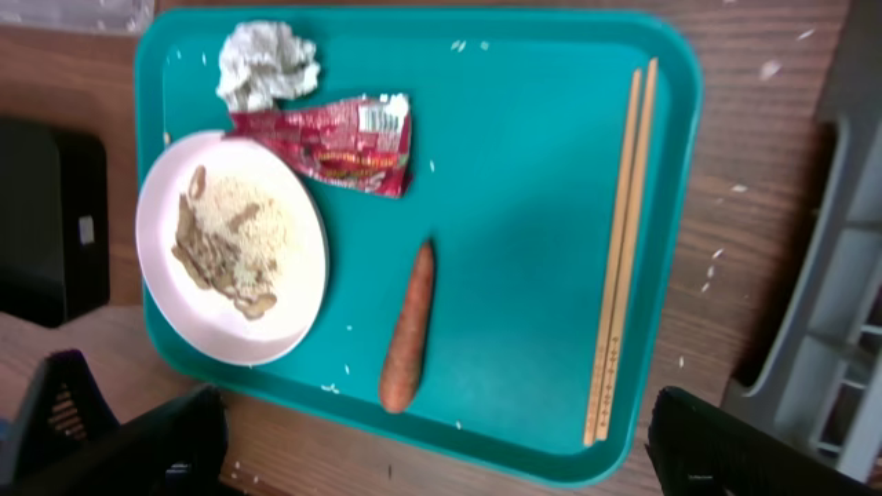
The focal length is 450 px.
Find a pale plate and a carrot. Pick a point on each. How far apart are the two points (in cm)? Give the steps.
Pale plate: at (240, 342), depth ≈ 38.1 cm
Carrot: at (403, 367), depth ≈ 31.5 cm
Difference across the image ≈ 14.4 cm
Depth difference = 38.1 - 31.5 = 6.6 cm
Straight-line distance = √(difference across the image² + depth difference²) = √(14.4² + 6.6²) = 15.8 cm
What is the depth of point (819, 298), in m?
0.20
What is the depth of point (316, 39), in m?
0.32
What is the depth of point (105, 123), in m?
0.40
